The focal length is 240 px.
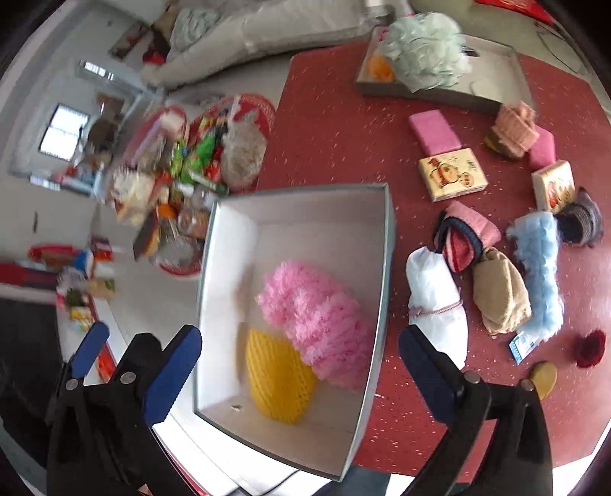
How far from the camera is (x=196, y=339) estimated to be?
0.102 metres

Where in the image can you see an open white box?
(386, 244)

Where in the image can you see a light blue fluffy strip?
[539, 275]

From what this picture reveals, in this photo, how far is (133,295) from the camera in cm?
159.3

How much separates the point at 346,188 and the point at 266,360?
0.217 m

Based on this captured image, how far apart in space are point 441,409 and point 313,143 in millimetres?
345

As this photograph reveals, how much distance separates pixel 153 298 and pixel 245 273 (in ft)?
4.865

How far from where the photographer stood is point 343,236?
0.902 ft

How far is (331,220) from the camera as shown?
0.282m

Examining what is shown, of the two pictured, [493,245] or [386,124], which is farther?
[386,124]

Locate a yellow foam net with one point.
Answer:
(277,378)

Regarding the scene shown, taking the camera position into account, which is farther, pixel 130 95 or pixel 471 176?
pixel 130 95

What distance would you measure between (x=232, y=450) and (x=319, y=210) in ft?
4.620

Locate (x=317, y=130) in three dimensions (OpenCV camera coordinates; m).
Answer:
(0.027, -0.198, 0.318)

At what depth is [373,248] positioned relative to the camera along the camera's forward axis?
25.7cm

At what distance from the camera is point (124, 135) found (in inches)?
73.93

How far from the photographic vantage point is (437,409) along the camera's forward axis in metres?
0.063

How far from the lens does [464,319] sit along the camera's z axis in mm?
168

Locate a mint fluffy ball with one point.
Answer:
(424, 46)

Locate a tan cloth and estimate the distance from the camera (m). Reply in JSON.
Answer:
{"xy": [500, 294], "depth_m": 0.152}

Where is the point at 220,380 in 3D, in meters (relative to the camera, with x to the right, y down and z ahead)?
(-0.111, 0.169, 0.285)

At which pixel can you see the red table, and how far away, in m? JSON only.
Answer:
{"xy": [336, 126], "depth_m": 0.304}

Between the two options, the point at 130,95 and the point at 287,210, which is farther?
the point at 130,95
